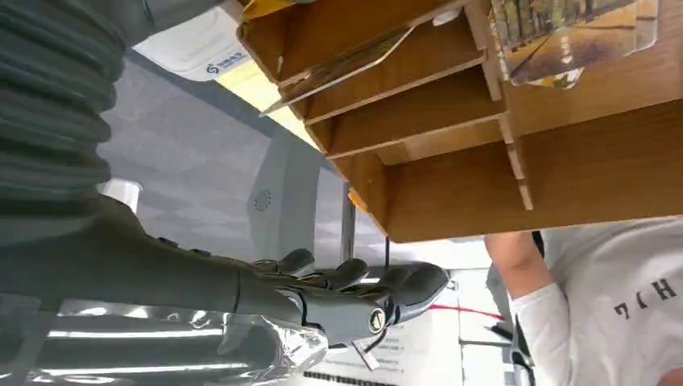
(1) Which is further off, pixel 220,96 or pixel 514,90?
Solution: pixel 220,96
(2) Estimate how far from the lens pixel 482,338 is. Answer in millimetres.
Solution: 4540
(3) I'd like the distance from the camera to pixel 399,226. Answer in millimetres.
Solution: 244
